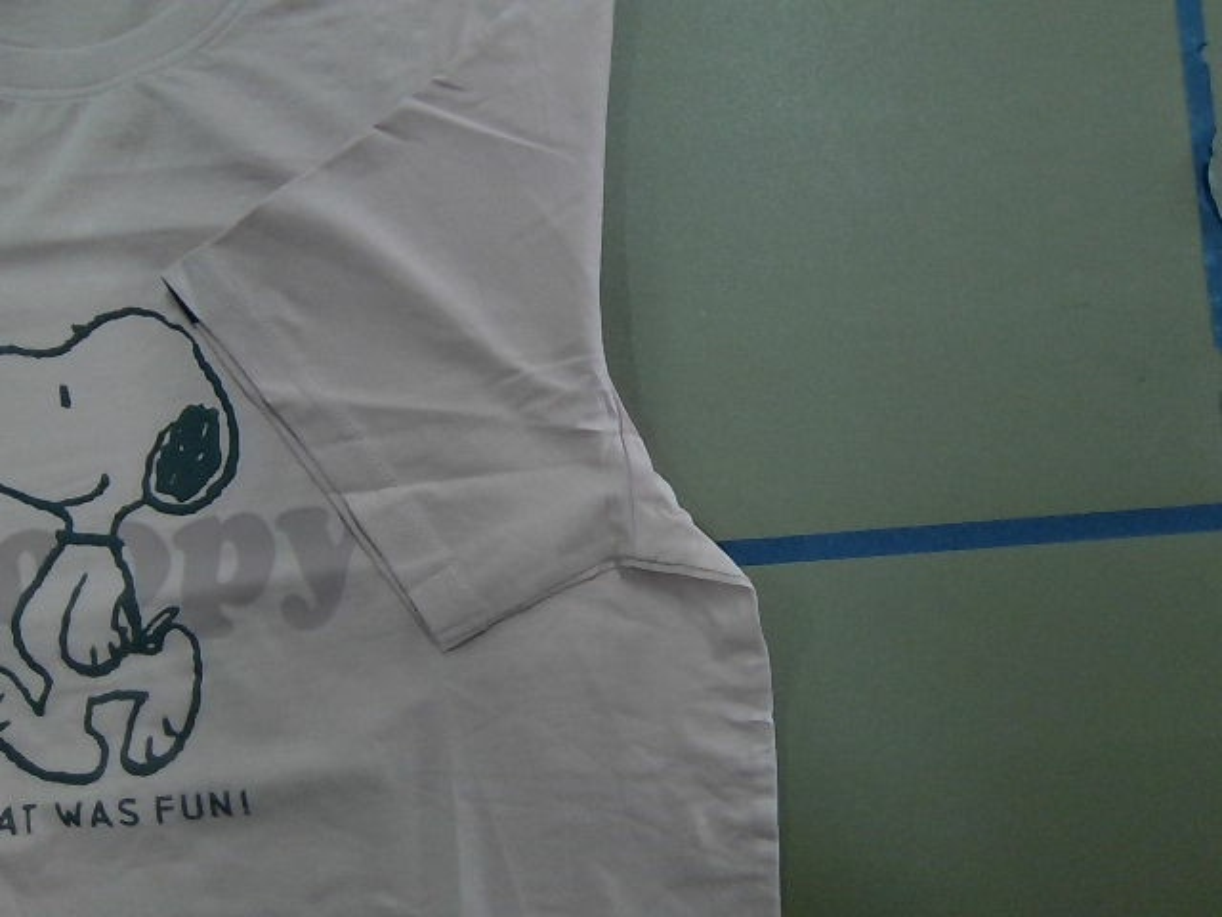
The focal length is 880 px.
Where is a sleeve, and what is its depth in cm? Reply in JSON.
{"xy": [401, 306], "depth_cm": 32.7}
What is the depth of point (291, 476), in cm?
32.5
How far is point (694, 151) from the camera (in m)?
0.333
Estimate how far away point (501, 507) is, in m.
0.322
